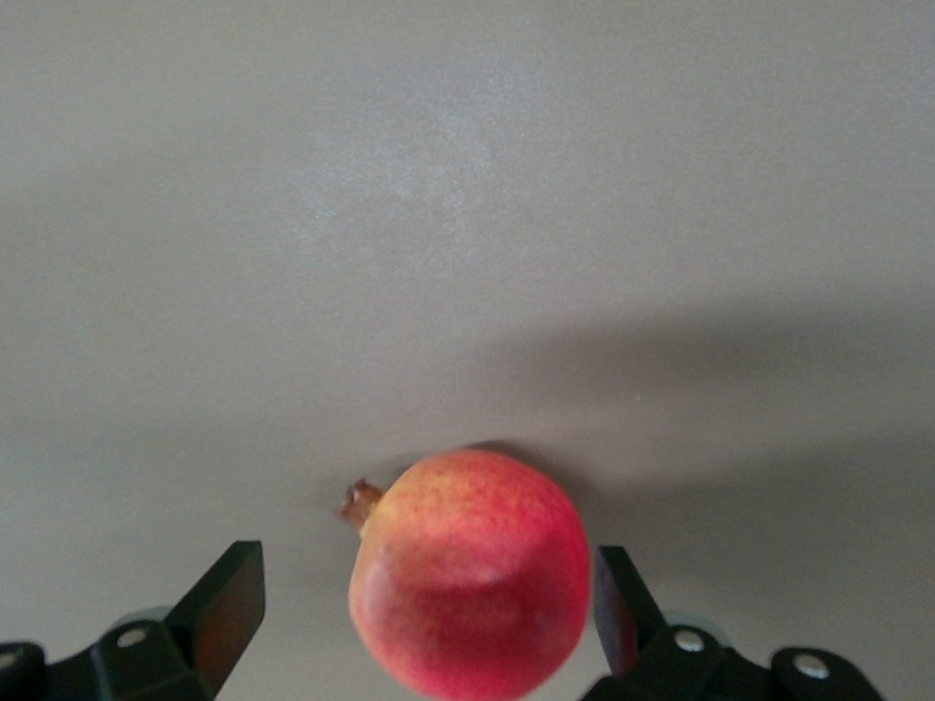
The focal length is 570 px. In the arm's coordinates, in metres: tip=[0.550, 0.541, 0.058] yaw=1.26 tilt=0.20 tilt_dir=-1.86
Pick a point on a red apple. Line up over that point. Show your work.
Red apple: at (469, 586)
Where the gripper would land: (434, 558)
Offset right in the picture ≈ 0.010 m
Offset up in the picture ≈ -0.006 m
Picture right, in the arm's axes = (cos(yaw), sin(yaw)) = (cos(1.26), sin(1.26)) = (0.306, 0.952)
Picture up, in the arm's axes = (-sin(yaw), cos(yaw)) = (-0.952, 0.306)
Move = offset right × picture right + offset up × picture up = 0.010 × (0.306, 0.952) + (-0.006) × (-0.952, 0.306) = (0.009, 0.008) m
Target = tip + move = (0.550, 0.541) + (0.009, 0.008) = (0.559, 0.549) m
Distance to move = √(0.009² + 0.008²) = 0.012 m
Lined up to begin with (within 0.02 m)? 0.012 < 0.02, so yes
